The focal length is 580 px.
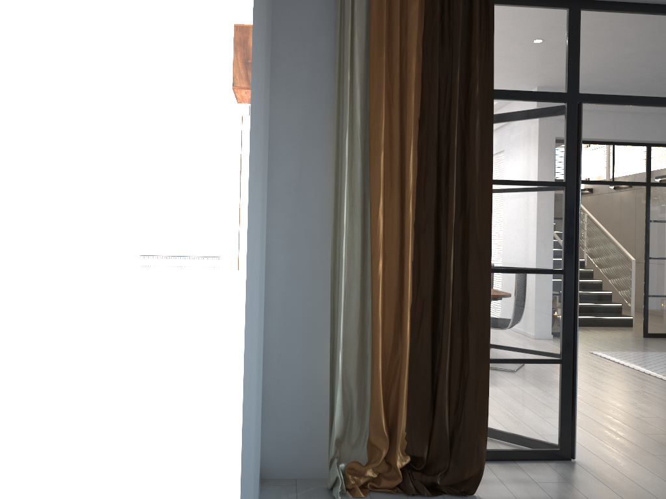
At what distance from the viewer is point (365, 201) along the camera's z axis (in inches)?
119

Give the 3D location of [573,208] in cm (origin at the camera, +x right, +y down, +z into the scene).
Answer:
(141, -15, 337)

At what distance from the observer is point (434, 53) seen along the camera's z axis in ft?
9.84

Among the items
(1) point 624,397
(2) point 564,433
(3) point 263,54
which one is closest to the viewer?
(3) point 263,54

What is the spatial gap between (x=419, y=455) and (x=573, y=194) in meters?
1.73

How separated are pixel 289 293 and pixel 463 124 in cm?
127

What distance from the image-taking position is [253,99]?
1627 mm

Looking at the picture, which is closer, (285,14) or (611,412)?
(285,14)

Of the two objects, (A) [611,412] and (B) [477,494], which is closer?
(B) [477,494]

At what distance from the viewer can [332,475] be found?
2.84 m

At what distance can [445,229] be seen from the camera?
3.02 m

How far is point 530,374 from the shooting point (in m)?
3.35

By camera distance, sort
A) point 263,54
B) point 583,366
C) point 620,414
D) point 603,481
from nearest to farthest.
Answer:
point 263,54 < point 603,481 < point 620,414 < point 583,366

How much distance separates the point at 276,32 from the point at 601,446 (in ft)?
10.4

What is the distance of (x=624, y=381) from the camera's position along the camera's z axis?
5384 mm

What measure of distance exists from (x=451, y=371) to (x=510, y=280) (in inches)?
28.5

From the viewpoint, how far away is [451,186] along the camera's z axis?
294cm

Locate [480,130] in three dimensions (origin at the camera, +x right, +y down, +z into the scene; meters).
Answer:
(0.76, -0.54, 2.97)

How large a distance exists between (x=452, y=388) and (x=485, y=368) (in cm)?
20

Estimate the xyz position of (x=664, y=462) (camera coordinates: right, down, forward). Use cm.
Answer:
(193, 133, 336)

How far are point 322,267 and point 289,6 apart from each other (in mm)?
1382

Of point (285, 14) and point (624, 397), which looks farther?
point (624, 397)

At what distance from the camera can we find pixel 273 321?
3.01 metres
